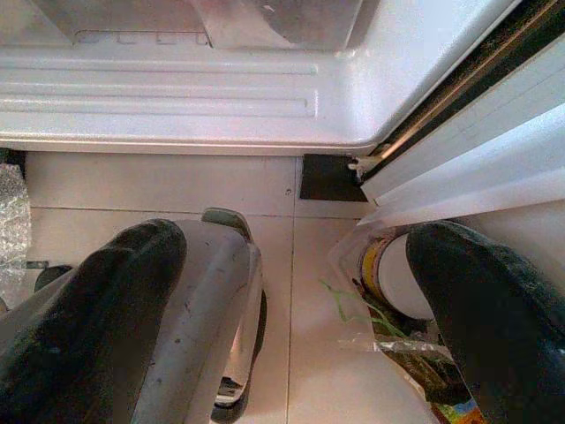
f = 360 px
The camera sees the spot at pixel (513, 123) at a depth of 6.7in.
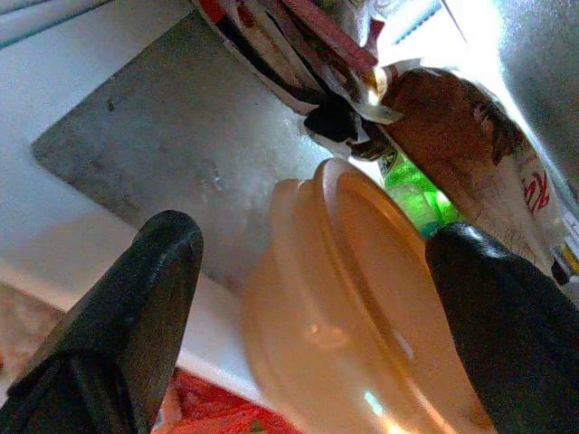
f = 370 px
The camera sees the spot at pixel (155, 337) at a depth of 2.6in.
